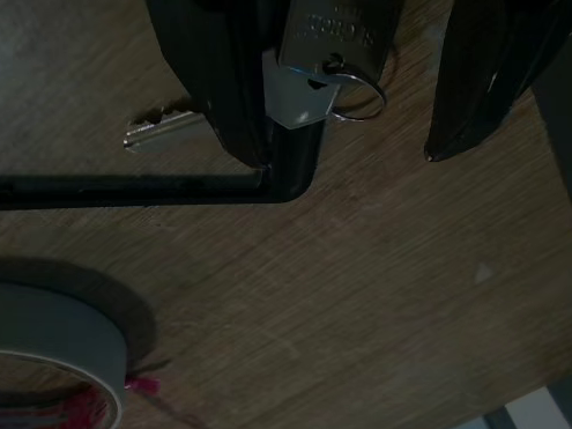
- Locate any keys with one point. Not visible? Then just say "None".
- x=325, y=46
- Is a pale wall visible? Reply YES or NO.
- NO
- Range to point x=416, y=243? Tell me briefly.
- Approximately 18.0 cm.
